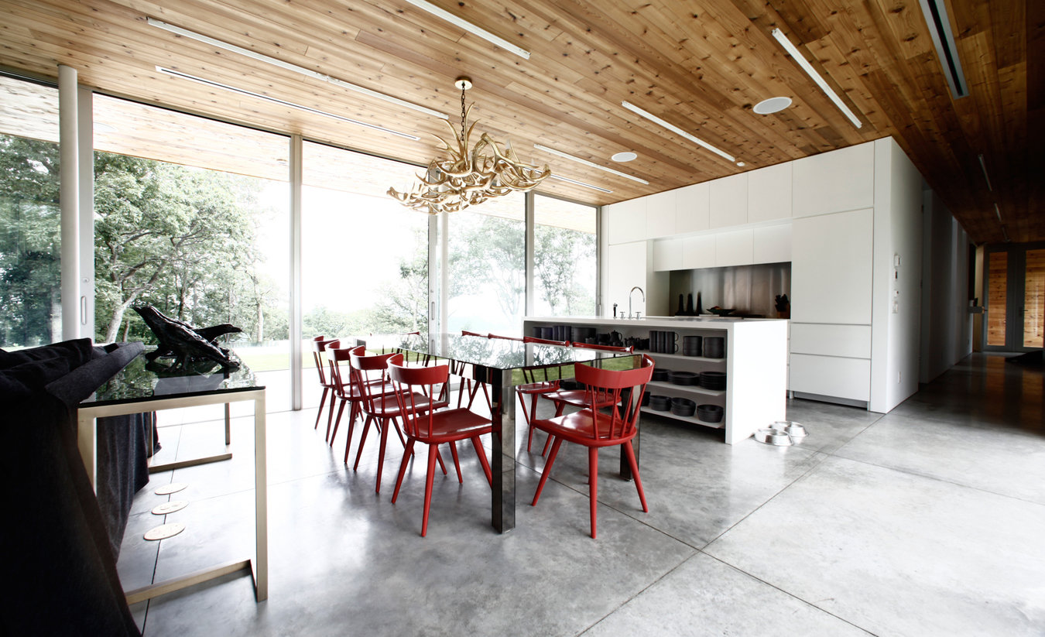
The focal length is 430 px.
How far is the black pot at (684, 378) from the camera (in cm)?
374.0
